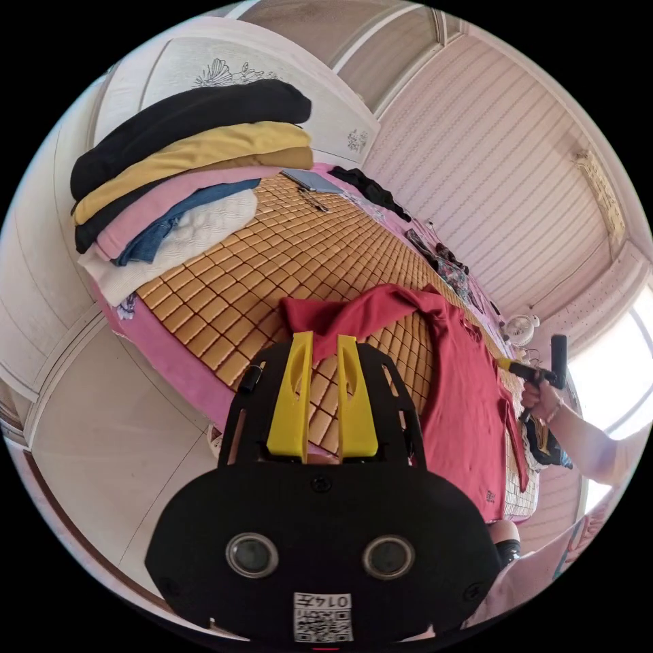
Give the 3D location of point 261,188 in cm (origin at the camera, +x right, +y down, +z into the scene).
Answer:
(-20.8, -43.7, 46.6)

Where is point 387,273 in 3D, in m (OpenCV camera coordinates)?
(0.167, -0.170, 0.529)

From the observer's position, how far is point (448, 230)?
5.147 ft

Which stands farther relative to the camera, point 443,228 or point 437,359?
point 443,228

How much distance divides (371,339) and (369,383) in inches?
10.55

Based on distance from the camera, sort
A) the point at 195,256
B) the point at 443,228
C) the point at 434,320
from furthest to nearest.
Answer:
the point at 443,228, the point at 434,320, the point at 195,256

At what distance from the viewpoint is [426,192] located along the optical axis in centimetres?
143.0

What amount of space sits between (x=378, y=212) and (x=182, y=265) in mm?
1031

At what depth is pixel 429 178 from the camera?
132.2 cm

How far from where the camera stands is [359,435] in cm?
6.6

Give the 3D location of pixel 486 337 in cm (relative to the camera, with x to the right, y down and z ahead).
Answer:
(82.7, 2.8, 81.2)

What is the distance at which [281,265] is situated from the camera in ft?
1.11

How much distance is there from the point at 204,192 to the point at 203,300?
15.6cm

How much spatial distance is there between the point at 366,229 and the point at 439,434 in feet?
2.27

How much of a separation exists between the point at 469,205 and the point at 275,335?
2.16 meters

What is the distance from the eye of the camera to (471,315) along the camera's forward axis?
2.736 ft

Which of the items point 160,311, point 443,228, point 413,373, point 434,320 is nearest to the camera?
point 160,311

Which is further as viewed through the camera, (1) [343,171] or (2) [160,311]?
(1) [343,171]

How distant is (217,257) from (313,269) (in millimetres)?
183

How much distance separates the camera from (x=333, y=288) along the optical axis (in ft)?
1.22

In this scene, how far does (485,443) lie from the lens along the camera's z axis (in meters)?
0.36

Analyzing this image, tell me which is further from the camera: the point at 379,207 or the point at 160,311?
the point at 379,207

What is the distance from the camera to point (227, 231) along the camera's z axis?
0.28 m
